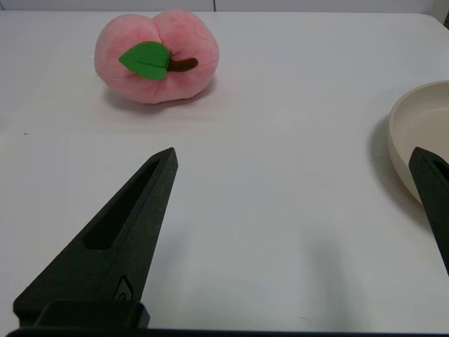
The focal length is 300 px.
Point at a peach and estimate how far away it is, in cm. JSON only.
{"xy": [175, 28], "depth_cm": 28.5}
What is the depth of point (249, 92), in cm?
36.1
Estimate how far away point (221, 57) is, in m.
0.430
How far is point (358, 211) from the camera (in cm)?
23.6
